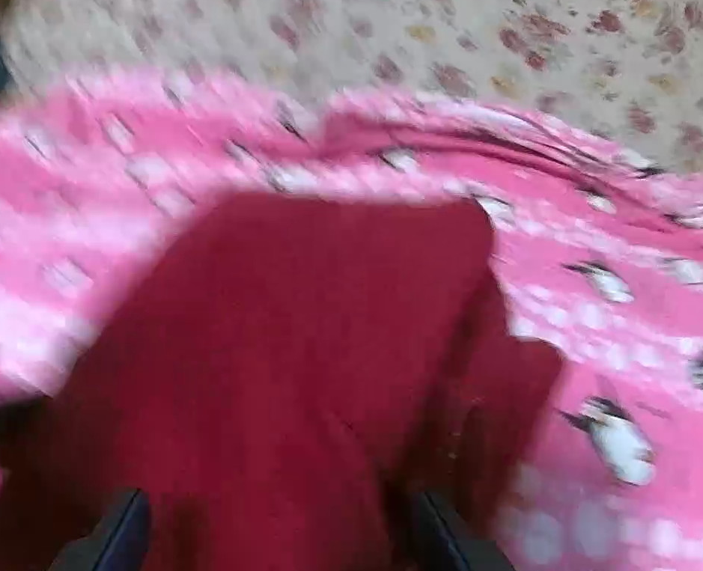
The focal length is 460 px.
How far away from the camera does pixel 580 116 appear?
391 mm

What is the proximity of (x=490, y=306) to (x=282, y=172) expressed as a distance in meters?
0.337

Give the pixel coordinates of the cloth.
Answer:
(269, 370)

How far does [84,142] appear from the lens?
53.7 centimetres

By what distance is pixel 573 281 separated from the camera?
287 millimetres

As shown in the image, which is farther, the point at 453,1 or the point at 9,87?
the point at 9,87

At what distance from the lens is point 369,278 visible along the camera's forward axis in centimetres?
16.5

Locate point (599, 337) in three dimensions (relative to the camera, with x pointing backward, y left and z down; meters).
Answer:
(-0.240, -0.145, 0.023)

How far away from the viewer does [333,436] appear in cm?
11.6

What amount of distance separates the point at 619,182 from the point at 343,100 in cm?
26.0

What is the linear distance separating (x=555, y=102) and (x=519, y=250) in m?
0.190

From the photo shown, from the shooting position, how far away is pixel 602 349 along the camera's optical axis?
0.763ft

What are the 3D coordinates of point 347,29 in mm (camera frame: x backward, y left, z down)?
(-456, -8, -285)

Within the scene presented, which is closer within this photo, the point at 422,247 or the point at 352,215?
the point at 422,247

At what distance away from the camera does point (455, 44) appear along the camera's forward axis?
16.69 inches

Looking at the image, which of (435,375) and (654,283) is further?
(654,283)

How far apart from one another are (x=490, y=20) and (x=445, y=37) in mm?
52

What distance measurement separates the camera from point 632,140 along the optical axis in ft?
1.226
